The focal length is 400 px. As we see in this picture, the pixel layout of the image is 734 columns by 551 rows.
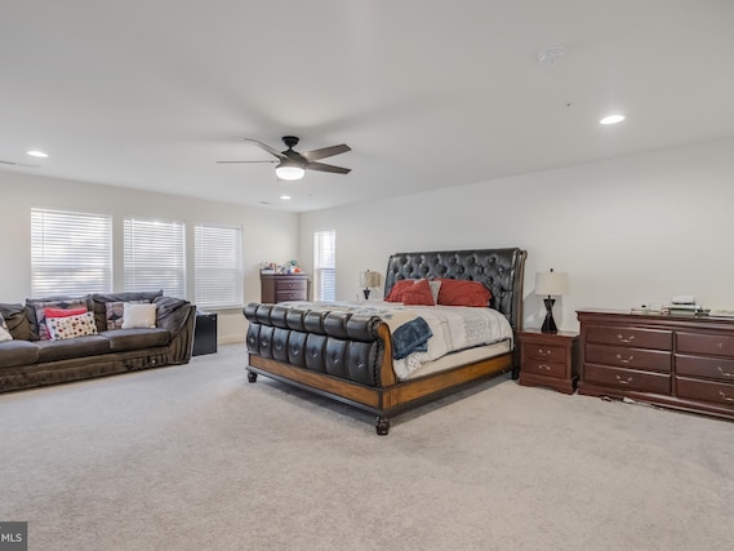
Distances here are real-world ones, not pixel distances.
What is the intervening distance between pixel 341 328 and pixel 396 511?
1601 mm

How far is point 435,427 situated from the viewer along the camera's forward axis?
330cm

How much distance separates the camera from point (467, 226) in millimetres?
5749

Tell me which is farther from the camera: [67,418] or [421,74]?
[67,418]

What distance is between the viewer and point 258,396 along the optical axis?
13.4 ft

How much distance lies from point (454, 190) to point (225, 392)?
411cm

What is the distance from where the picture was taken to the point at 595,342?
419 cm

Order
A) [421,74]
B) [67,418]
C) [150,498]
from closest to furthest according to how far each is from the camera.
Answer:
1. [150,498]
2. [421,74]
3. [67,418]

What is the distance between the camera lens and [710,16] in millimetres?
2065

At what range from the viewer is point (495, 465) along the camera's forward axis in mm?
2653

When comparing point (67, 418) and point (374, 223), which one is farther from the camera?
point (374, 223)

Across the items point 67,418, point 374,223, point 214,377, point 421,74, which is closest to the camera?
point 421,74

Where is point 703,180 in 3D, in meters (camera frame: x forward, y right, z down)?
(4.03, 3.27, -0.93)

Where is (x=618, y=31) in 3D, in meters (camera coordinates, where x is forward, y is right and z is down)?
(2.17, 1.33, -1.29)

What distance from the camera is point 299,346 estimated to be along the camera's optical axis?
3924 mm

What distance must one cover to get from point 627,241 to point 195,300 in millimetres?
6326

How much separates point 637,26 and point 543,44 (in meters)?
0.44

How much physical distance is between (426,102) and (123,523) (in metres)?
3.22

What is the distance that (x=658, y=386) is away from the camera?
387cm

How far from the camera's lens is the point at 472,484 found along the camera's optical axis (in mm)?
2406

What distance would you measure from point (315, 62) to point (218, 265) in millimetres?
5365

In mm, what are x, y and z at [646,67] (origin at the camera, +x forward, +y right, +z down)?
(2548, 1731, -1289)

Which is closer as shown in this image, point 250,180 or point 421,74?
point 421,74
